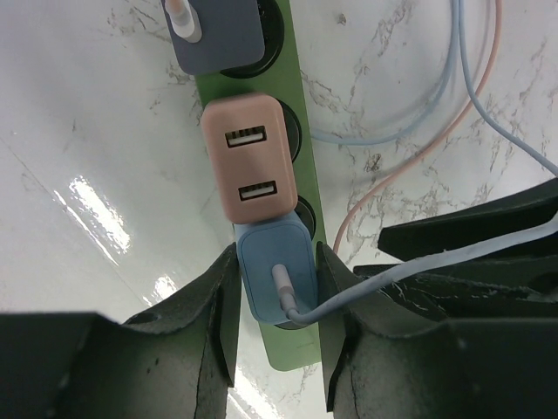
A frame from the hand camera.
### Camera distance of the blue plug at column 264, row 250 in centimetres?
The estimated depth of the blue plug at column 264, row 250 from the camera is 12.4 cm.

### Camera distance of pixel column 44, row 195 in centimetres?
The estimated depth of pixel column 44, row 195 from the camera is 16.3 cm.

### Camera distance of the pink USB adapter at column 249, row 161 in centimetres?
The estimated depth of the pink USB adapter at column 249, row 161 from the camera is 11.9 cm.

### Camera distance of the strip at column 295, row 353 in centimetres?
The estimated depth of the strip at column 295, row 353 from the camera is 20.1 cm.

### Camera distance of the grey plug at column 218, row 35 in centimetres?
The estimated depth of the grey plug at column 218, row 35 from the camera is 12.3 cm.

